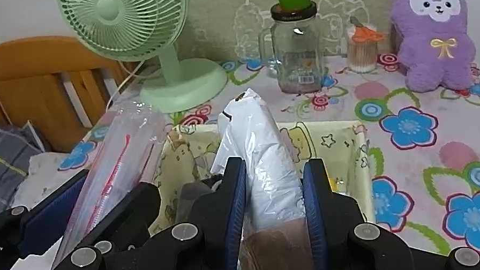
Lit by the same flash from equal distance, which of the purple plush rabbit or the cotton-swab jar would block less of the light?
Answer:
The cotton-swab jar.
To shrink the gap between the purple plush rabbit and the green desk fan, which way in the picture should the purple plush rabbit be slid, left or right?
Answer:
Left.
Suppose the image is a map with north at the bottom. Is the cotton-swab jar north of the striped packet near <118, 164>?
Answer:
No.
Suppose the cotton-swab jar and the striped packet near <118, 164> swapped positions. From the camera's view, which side of the cotton-swab jar would the striped packet near <118, 164> sit on, right or left?
Answer:
Right.
In top-left-origin pixel coordinates, is the y of the striped packet near <118, 164> minus the y of the green desk fan positive or negative?
Answer:
Positive.
Consider two statements: the striped packet near <118, 164> is to the right of the cotton-swab jar, and the striped packet near <118, 164> is to the left of the cotton-swab jar. Which statement holds, the second claim or the first claim?
Answer:
The second claim.
